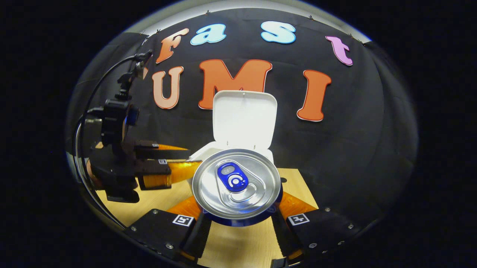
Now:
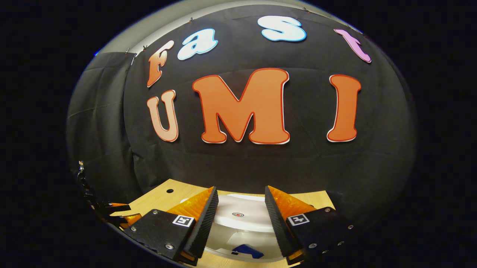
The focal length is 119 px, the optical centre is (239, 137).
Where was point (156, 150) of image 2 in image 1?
[150, 118]
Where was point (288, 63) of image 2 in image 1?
[275, 58]
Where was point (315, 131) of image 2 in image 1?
[287, 108]
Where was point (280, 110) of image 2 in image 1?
[262, 89]
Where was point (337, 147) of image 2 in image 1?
[307, 125]
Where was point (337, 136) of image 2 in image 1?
[305, 115]
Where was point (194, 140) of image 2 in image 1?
[191, 107]
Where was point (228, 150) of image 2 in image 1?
hidden
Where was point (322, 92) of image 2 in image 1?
[297, 81]
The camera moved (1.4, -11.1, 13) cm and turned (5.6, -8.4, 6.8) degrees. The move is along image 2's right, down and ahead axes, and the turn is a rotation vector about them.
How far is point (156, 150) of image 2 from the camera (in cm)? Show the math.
Match in image 1: (150, 118)
Lens distortion: too large to triangulate
Depth by eye ≈ 69.0 cm
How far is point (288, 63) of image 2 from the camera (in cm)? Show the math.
Match in image 1: (275, 58)
Lens distortion: too large to triangulate
Depth by eye ≈ 29.4 cm
